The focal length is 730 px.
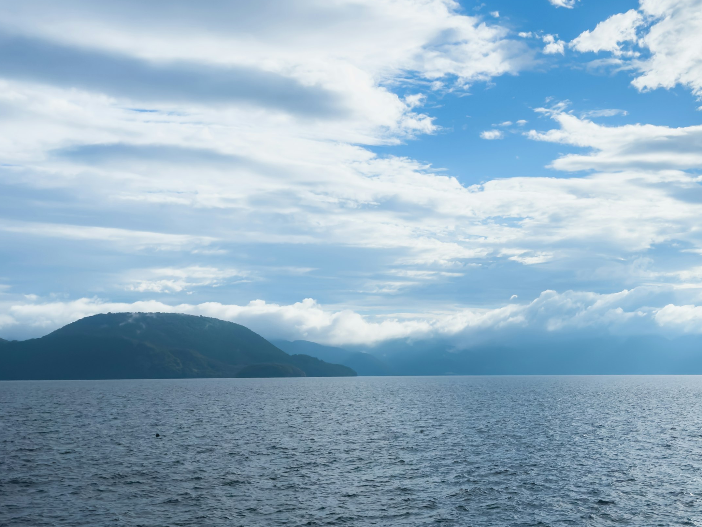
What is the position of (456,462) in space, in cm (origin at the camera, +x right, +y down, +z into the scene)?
(997, 1871, 6653)

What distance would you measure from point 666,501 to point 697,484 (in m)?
8.22

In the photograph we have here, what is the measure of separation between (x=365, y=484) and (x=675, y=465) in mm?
28068

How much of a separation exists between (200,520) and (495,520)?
16497 mm

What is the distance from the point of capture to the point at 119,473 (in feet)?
204

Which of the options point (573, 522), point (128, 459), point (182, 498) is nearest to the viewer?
point (573, 522)

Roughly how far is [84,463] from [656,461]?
52.5 metres

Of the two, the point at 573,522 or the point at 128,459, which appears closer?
the point at 573,522

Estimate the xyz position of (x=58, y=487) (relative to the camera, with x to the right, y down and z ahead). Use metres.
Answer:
(-20.84, 16.38, 55.30)

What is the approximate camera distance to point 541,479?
178 ft

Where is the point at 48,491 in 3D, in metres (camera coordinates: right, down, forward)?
(-20.81, 16.11, 53.45)

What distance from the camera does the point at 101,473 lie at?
62513mm

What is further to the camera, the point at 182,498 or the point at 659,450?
the point at 659,450

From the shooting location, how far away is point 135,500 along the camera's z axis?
160ft

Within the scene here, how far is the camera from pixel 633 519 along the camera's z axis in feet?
124

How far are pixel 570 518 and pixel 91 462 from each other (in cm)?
4808

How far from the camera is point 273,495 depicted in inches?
1953

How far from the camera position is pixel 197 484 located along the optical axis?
55243 millimetres

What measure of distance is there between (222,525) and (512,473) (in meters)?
27.4

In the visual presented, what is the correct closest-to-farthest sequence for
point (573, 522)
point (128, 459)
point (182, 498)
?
point (573, 522)
point (182, 498)
point (128, 459)

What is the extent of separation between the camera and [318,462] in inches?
2694

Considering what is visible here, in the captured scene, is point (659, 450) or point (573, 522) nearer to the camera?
point (573, 522)

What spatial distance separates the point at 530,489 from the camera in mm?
49699
